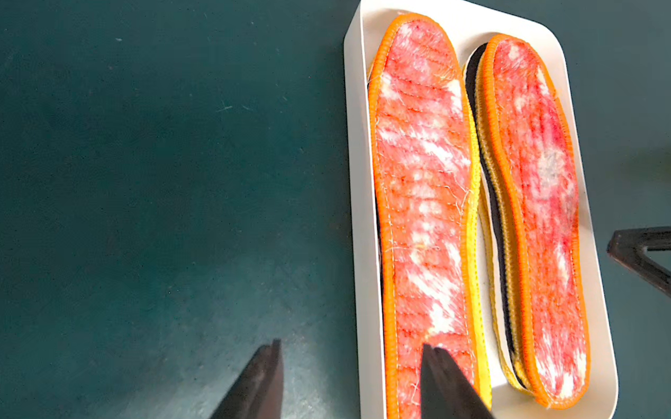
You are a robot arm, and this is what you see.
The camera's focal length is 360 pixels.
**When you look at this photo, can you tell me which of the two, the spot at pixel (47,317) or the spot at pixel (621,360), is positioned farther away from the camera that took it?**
Looks like the spot at pixel (621,360).

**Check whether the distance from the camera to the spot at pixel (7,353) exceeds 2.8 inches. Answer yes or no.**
yes

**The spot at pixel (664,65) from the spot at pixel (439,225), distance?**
Roughly 17.1 inches.

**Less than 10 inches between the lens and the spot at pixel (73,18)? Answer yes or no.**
yes

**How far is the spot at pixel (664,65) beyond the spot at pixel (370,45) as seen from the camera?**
7.2 inches.

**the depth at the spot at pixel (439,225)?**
It's 8.0 inches away.

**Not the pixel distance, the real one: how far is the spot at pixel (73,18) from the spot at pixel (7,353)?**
Best guess: 5.6 inches.

